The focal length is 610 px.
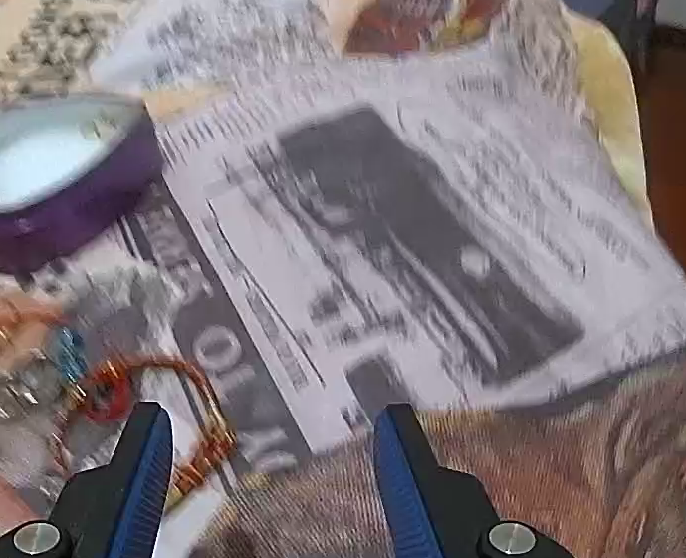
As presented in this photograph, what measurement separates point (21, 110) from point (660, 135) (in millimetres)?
1431

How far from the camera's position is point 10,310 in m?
0.228

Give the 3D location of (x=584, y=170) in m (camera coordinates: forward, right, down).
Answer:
(0.296, 0.125, -0.054)

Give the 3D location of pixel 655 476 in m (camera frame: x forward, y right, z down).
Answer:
(0.183, 0.108, 0.066)

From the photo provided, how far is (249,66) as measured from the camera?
1.177 feet

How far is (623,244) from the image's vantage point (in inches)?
10.02

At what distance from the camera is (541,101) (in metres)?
0.383

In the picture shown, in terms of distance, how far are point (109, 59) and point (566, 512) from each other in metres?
0.346

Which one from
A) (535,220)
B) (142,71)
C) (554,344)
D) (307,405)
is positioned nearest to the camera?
(307,405)

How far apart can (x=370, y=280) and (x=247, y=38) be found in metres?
0.223

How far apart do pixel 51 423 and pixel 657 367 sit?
0.222 meters

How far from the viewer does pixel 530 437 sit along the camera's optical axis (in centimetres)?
18.8

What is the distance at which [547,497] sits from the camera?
0.175m

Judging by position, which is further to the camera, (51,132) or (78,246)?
(51,132)

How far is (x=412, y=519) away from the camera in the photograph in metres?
0.090

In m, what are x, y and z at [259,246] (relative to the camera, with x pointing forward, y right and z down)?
(0.245, -0.033, -0.013)

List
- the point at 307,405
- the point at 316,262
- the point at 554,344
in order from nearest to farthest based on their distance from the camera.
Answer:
the point at 307,405, the point at 554,344, the point at 316,262

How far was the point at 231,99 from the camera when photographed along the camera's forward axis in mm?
328

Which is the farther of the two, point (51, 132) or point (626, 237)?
point (51, 132)

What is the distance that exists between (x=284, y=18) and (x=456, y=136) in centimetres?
17.3

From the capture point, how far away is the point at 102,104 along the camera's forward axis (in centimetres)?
28.6

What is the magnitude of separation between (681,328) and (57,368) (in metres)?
0.244

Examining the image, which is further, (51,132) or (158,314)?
(51,132)
